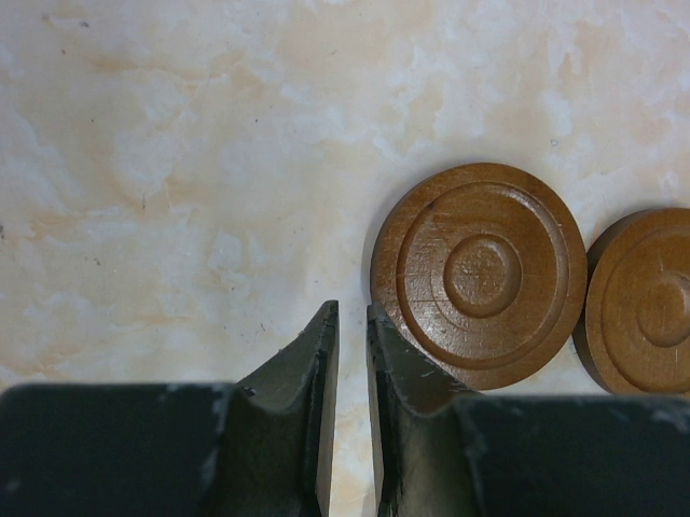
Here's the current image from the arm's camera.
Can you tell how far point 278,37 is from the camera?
0.187 meters.
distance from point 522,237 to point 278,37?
0.148 meters.
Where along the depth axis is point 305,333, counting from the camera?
0.113 meters.
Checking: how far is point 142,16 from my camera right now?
0.177 meters.
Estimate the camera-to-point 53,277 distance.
0.175 meters.
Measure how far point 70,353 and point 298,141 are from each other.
0.134 meters.
